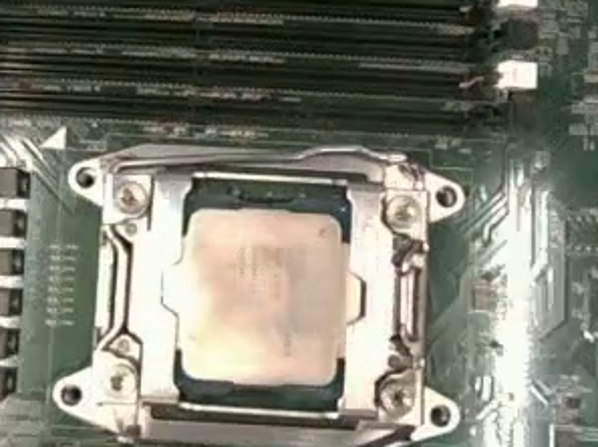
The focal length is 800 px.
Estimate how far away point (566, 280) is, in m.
0.206
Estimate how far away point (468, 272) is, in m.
0.206
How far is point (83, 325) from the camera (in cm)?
20.6
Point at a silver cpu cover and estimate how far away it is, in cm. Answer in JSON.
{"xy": [262, 323], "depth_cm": 19.8}
